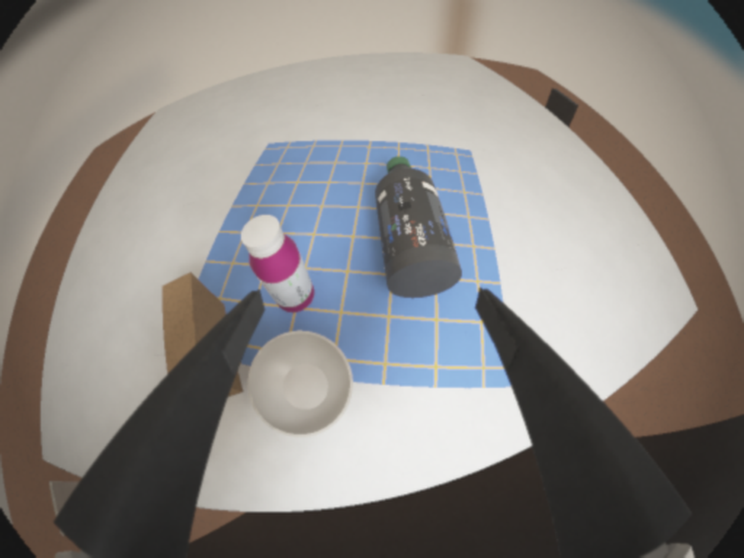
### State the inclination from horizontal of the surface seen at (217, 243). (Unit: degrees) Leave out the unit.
1

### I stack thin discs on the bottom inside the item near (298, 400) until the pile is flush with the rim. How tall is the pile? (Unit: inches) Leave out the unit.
1.0

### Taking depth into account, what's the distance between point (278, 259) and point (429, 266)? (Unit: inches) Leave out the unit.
4.6

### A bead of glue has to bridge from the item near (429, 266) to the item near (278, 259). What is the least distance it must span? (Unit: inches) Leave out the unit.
2.8

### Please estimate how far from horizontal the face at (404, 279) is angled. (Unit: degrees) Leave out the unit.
90

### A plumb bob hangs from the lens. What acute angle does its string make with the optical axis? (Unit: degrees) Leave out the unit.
29

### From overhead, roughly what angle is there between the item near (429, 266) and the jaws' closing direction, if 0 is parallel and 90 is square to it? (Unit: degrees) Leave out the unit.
86

